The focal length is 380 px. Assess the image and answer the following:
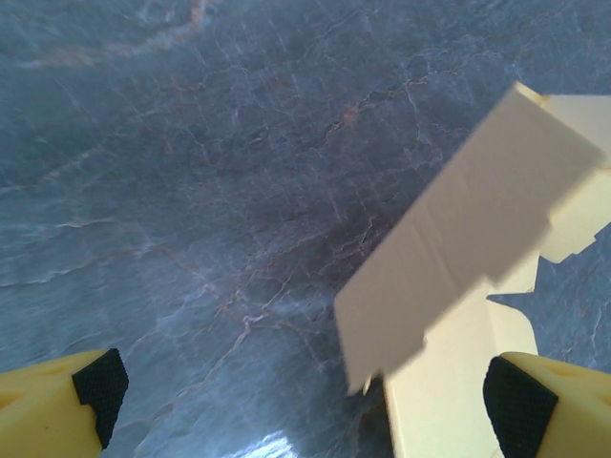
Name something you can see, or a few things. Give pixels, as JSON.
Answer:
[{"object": "paper box", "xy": [468, 238]}]

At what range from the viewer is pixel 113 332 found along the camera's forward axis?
0.18 metres

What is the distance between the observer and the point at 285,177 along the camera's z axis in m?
0.23

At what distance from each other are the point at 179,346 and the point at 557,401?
165mm

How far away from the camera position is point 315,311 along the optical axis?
8.89 inches

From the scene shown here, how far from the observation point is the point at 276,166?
8.98 inches

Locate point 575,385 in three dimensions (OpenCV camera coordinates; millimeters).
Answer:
(52, 29, 70)

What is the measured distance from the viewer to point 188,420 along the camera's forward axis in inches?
7.34

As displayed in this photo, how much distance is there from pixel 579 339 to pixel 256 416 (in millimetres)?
308

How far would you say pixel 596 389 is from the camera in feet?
0.23

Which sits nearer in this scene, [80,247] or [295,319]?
[80,247]

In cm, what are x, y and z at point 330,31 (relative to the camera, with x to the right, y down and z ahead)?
(2.1, -13.9, 26.1)

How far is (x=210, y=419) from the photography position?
19.1cm

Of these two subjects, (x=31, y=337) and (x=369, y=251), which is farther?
(x=369, y=251)

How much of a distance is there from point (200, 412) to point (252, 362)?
0.04 meters

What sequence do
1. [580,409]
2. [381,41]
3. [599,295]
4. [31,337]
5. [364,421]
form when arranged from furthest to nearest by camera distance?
1. [599,295]
2. [381,41]
3. [364,421]
4. [31,337]
5. [580,409]

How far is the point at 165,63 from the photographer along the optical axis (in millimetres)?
207

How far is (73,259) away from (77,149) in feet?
0.18
